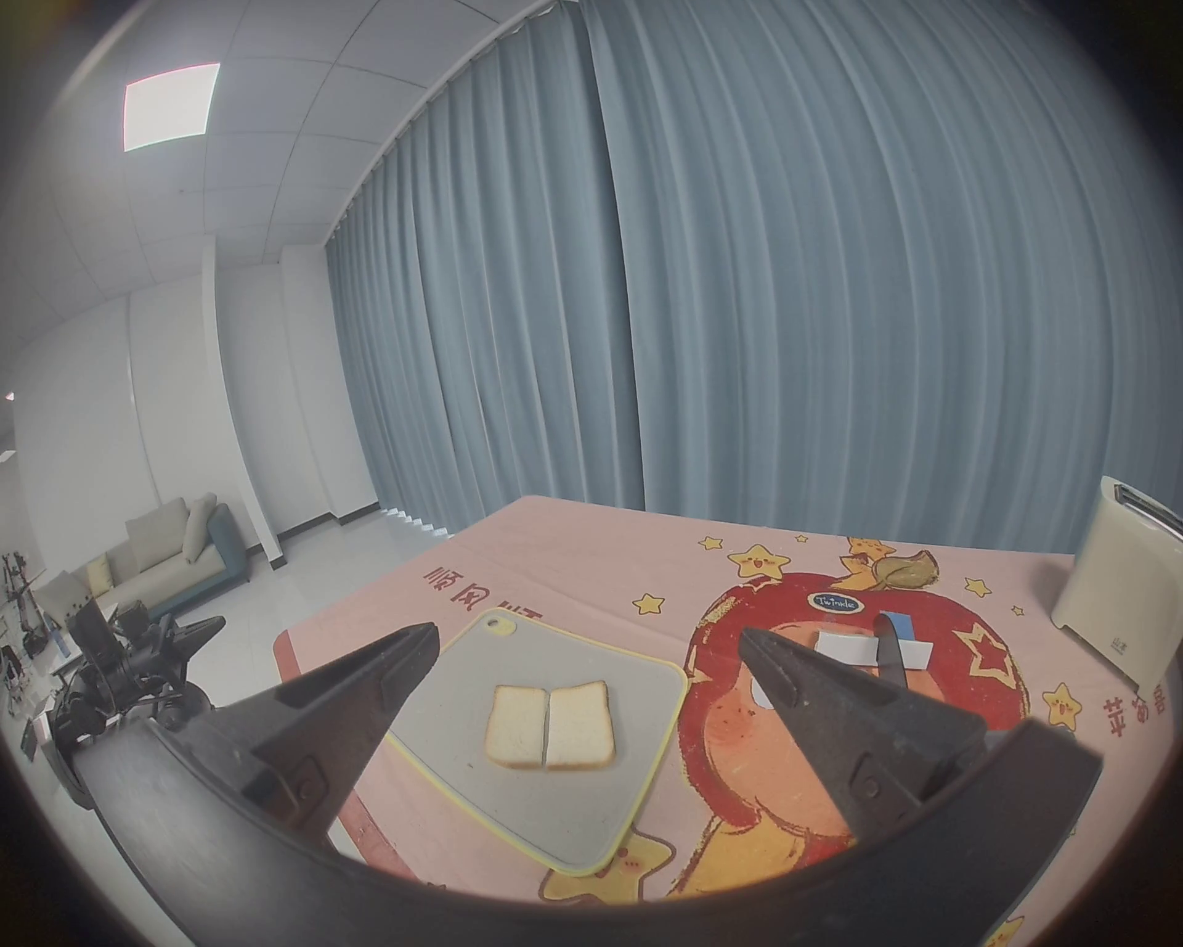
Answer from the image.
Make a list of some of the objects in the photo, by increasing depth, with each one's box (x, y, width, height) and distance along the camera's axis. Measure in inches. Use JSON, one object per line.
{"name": "white bread slice", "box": [484, 686, 63, 83], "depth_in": 8.3}
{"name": "white bread slice", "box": [546, 680, 69, 90], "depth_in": 8.3}

